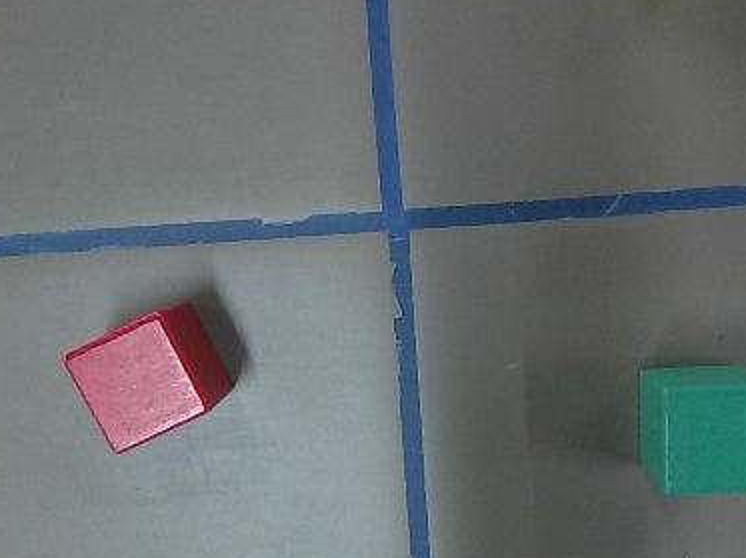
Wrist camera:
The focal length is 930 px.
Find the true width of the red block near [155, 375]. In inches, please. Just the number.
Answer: 2.5
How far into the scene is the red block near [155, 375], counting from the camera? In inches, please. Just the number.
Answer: 15.8
